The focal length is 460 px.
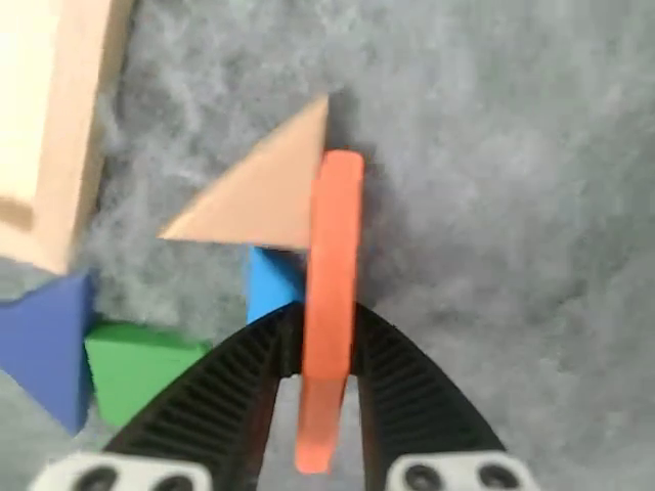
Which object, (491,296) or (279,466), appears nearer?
(491,296)

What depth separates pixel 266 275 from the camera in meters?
0.115

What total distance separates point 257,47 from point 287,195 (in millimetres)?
31

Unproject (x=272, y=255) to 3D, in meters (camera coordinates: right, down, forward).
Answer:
(-0.016, 0.002, 0.117)

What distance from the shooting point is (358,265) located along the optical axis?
118 mm

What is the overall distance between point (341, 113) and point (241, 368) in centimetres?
5.9

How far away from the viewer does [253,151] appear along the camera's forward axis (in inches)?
4.06

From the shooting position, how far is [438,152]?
10.2 cm

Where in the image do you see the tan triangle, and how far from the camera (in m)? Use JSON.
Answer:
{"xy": [256, 194], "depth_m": 0.100}

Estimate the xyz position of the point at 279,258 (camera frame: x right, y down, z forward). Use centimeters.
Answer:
(-1.5, 0.3, 11.8)

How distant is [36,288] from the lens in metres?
0.130

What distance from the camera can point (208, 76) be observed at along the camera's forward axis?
0.322ft

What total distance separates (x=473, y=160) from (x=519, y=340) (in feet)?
0.175

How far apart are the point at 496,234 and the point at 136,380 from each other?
0.107 m

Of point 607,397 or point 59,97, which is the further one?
point 607,397

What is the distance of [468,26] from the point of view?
0.294ft

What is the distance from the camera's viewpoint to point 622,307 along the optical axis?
118mm
